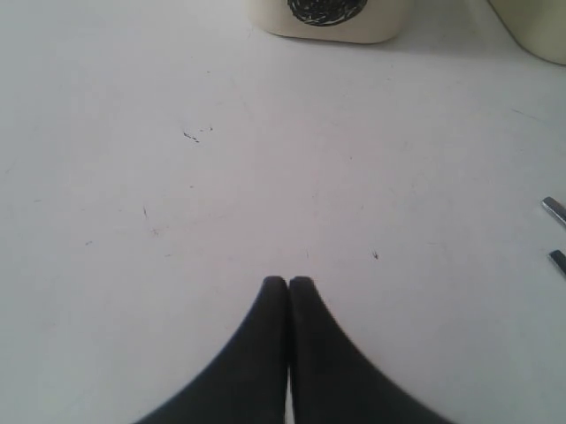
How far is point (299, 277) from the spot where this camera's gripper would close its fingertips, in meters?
0.119

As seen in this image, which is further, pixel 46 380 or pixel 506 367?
pixel 506 367

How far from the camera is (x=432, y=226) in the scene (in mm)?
273

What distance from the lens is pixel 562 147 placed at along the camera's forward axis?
338 mm

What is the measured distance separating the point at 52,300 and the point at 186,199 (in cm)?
8.9

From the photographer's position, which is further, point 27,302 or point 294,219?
point 294,219

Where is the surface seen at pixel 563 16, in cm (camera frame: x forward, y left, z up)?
(38.2, -24.6, 15.4)

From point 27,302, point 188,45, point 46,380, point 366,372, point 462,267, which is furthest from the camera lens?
point 188,45

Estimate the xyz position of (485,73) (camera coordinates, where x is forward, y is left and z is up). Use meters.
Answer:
(0.398, -0.185, 0.108)

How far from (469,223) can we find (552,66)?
241 millimetres

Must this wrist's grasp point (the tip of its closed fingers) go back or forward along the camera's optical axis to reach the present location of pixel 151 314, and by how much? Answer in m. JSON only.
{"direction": "forward", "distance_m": 0.096}

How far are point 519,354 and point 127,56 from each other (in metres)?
0.341

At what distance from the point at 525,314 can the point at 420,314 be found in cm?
5.9

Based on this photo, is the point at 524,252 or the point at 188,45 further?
the point at 188,45

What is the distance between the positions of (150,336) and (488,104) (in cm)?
31.7

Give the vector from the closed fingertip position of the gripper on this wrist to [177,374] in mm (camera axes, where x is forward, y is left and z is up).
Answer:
(78, 49, -51)

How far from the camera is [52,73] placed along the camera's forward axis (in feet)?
1.098

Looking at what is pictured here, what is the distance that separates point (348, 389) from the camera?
0.221ft

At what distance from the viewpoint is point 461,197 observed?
11.50 inches

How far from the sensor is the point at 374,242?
10.23 inches

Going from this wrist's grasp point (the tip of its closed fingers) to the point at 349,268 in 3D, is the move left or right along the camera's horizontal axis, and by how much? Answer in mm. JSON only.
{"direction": "right", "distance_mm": 37}

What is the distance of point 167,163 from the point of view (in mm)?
284

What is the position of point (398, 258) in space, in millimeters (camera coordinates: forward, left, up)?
(254, -68, -38)

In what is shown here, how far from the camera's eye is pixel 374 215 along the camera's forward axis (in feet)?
0.899

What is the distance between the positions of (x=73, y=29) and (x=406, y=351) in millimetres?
362

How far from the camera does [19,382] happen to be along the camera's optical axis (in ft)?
0.621

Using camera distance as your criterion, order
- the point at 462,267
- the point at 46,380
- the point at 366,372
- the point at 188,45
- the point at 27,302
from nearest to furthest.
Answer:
the point at 366,372
the point at 46,380
the point at 27,302
the point at 462,267
the point at 188,45
